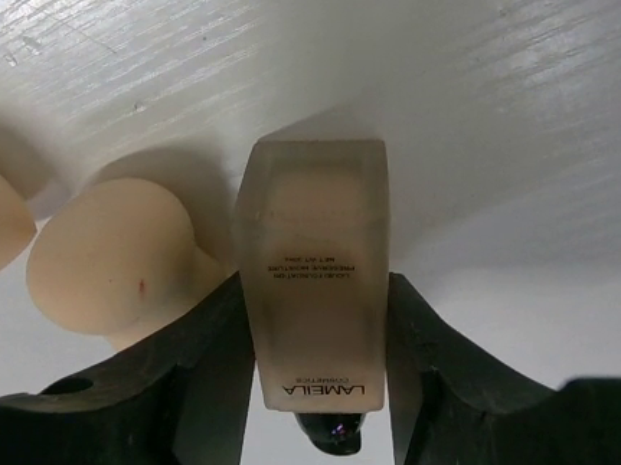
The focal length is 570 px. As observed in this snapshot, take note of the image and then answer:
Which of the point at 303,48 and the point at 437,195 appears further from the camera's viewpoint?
the point at 437,195

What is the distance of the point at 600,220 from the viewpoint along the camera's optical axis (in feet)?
0.47

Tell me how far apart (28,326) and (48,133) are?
0.08m

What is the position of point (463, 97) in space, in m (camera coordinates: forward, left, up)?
(0.125, -0.035, 0.031)

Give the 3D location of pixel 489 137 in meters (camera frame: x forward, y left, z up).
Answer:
(0.131, -0.042, 0.023)

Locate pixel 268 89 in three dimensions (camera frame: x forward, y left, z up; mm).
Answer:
(128, 9, 32)

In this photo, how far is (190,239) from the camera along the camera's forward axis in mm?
136

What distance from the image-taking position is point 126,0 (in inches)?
4.65

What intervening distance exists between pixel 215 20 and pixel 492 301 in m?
0.11

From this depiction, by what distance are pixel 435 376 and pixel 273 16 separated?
0.08 metres

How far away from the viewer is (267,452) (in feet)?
0.75

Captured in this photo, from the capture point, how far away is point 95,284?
0.12 metres

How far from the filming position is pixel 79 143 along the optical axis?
14.1cm

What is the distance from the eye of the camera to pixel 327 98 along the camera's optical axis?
0.13m

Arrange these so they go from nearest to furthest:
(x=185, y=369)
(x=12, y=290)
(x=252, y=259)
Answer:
(x=185, y=369), (x=252, y=259), (x=12, y=290)

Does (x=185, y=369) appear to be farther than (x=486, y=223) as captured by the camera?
No

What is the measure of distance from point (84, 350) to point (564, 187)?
158 millimetres

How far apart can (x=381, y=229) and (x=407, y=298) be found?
0.02 metres

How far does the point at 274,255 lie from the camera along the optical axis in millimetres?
113

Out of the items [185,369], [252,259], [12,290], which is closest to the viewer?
[185,369]

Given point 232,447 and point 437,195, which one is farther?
point 437,195

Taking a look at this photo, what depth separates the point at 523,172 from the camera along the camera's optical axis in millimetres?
136

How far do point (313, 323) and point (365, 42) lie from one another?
0.06 meters
